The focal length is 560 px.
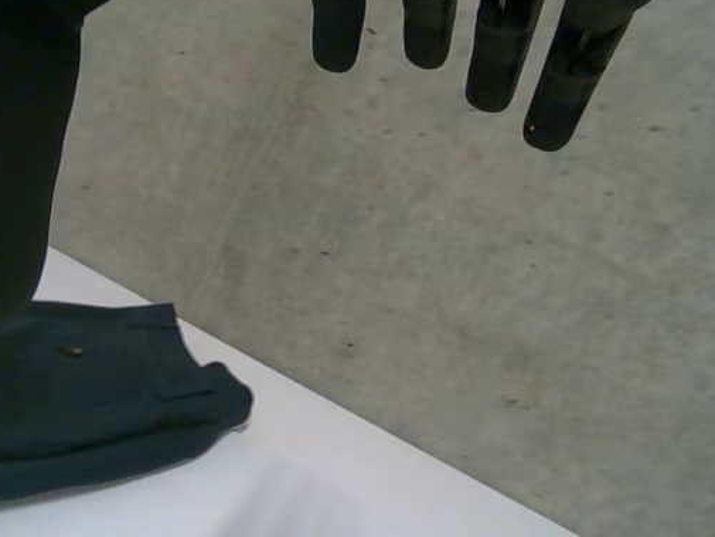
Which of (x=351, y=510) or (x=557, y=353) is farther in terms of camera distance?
(x=557, y=353)

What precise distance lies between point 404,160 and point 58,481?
474 mm

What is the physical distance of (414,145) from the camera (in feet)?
2.135

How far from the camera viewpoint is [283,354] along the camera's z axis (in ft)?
2.353

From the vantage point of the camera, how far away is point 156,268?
73.3 cm

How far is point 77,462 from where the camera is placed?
1.230 feet

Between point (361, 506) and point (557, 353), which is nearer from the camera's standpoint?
point (361, 506)

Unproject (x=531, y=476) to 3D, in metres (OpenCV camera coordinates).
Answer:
(0.208, 0.250, 0.683)

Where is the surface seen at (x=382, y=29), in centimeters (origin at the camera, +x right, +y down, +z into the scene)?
(2.8, -27.2, 63.9)

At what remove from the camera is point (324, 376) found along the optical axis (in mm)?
711

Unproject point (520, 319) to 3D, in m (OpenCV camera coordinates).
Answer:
(0.186, 0.059, 0.658)

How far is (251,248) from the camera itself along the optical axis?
70.5cm

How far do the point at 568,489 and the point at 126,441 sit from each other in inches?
20.38

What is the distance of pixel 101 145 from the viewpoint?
28.44 inches

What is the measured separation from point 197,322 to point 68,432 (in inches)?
13.90

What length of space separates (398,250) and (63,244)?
1.541ft

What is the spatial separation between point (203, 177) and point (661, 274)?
54.4 centimetres

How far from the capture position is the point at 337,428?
0.652 m

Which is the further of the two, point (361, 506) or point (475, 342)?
point (475, 342)

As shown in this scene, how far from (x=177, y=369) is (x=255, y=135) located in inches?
12.31

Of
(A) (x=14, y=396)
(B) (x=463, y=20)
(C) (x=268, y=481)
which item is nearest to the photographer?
(A) (x=14, y=396)

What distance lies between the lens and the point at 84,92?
71.8 cm

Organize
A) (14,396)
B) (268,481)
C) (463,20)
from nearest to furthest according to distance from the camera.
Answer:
(14,396) < (268,481) < (463,20)
